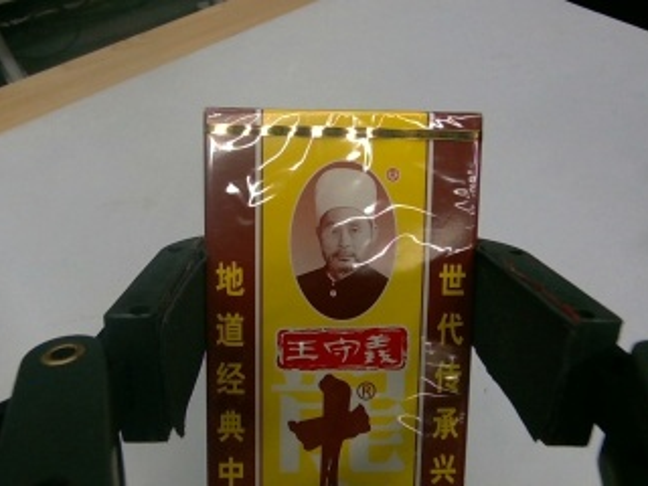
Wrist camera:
point (373, 209) ↔ the box at pixel (343, 294) distance: 19 mm.
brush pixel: Brush not visible.
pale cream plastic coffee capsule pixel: Not found.
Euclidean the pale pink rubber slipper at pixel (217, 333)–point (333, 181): Not in the image.
